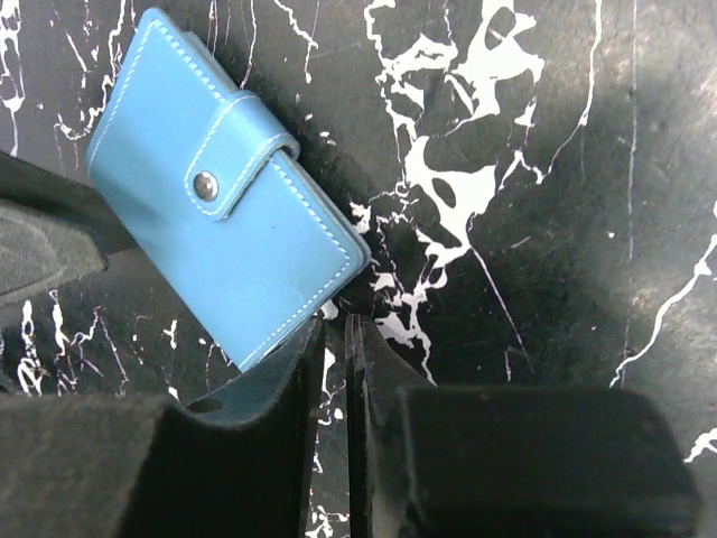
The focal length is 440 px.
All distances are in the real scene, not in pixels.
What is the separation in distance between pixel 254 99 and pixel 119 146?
61 millimetres

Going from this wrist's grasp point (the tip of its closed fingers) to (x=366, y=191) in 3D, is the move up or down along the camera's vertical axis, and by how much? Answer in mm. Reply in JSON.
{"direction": "up", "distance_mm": 42}

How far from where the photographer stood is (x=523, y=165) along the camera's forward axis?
0.11m

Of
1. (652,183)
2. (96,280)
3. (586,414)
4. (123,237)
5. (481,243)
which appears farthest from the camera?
(96,280)

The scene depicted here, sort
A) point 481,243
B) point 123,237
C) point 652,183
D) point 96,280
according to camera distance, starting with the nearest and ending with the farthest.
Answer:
point 652,183 → point 481,243 → point 123,237 → point 96,280

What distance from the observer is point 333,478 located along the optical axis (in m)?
0.18

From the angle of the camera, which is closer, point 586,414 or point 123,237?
point 586,414

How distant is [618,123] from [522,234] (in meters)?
0.03

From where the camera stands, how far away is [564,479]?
0.03 m

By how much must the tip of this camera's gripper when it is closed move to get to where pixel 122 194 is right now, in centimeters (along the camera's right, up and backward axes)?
(-8.1, 4.6, -1.6)

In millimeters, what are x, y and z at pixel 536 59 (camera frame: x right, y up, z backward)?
(43, 52, -106)

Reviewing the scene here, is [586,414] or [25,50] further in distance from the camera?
[25,50]

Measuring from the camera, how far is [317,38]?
131 mm

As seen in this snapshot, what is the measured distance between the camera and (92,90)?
0.19 metres

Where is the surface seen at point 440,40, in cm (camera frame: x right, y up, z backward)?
(2.1, 6.1, -11.5)

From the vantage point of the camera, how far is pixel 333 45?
130mm

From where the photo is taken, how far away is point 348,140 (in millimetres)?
136

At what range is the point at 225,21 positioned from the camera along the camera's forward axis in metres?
0.14

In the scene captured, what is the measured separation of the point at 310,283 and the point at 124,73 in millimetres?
91

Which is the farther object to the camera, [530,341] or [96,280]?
[96,280]

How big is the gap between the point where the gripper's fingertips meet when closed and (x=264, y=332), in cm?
2.4

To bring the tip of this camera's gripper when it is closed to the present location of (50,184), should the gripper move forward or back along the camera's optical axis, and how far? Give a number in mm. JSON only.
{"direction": "forward", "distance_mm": 25}

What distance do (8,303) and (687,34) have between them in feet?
0.59

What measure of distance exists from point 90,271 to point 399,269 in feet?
0.30

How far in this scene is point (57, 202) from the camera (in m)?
0.17

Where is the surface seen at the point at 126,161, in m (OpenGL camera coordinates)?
(-0.084, 0.040, -0.158)

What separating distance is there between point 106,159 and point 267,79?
0.231 feet
